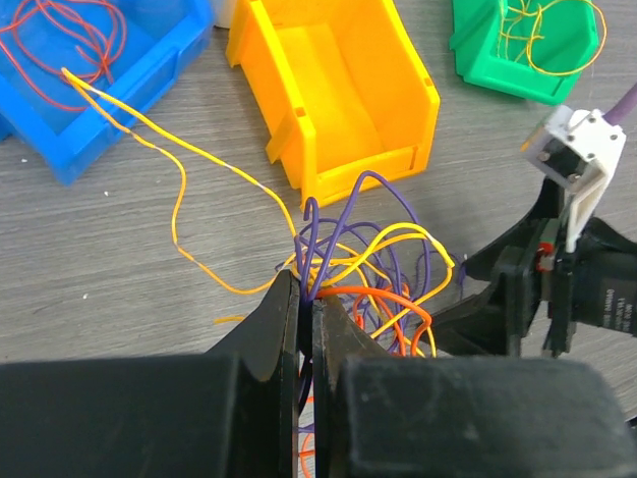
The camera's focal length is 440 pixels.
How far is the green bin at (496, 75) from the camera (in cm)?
41.3
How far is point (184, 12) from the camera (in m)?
0.304
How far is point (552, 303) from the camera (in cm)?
26.6
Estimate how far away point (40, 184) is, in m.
0.296
